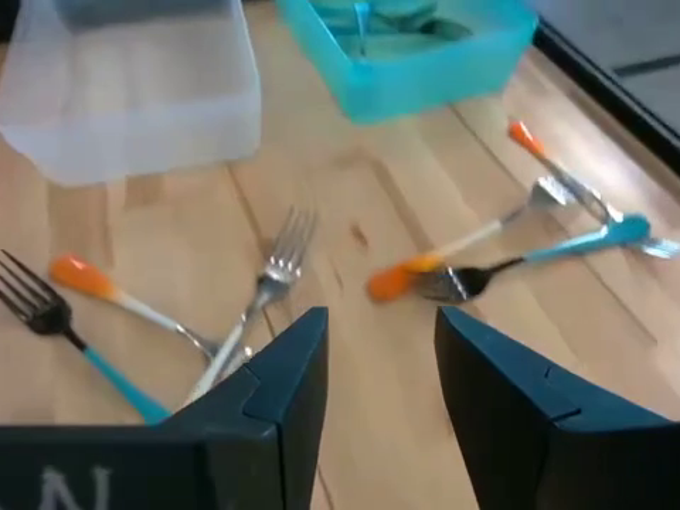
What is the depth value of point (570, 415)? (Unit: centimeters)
6.0
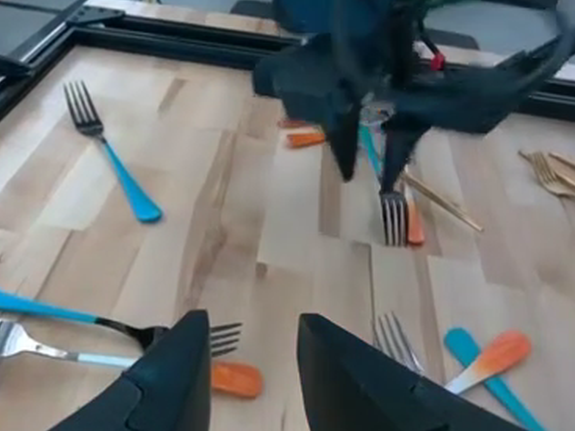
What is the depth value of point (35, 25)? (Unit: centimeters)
261.6
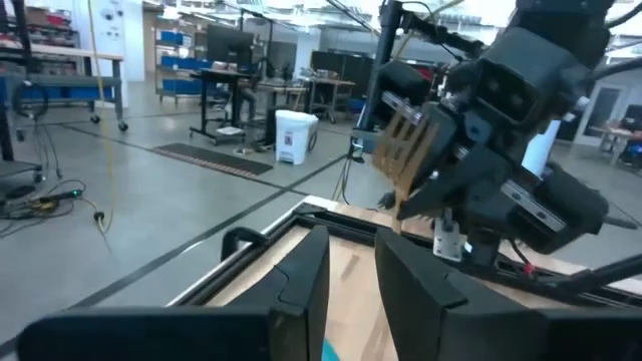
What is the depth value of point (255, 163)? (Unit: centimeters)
380.9
